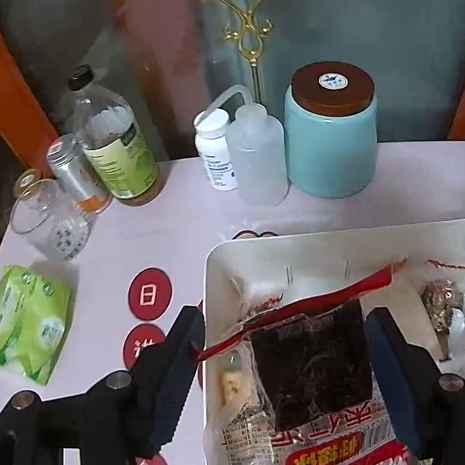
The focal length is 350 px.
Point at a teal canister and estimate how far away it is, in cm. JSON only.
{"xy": [330, 99], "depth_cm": 31.7}
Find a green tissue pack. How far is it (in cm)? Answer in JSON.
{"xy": [23, 327], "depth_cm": 30.8}
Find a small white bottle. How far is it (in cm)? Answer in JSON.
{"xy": [212, 125], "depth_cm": 35.6}
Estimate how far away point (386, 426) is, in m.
0.115
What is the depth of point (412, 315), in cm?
29.4
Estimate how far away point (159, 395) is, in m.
0.071
